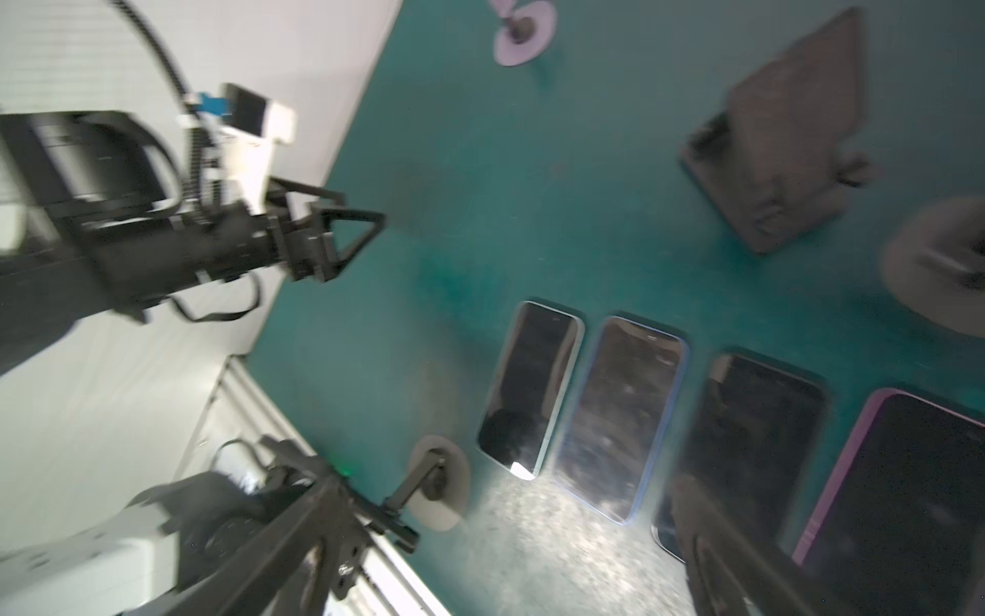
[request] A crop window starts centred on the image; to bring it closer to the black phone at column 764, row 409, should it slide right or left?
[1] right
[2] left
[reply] [1] right
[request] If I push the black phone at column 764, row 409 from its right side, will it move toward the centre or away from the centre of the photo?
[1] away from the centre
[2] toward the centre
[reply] [2] toward the centre
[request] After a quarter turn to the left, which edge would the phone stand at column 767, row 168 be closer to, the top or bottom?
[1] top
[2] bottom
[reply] [1] top
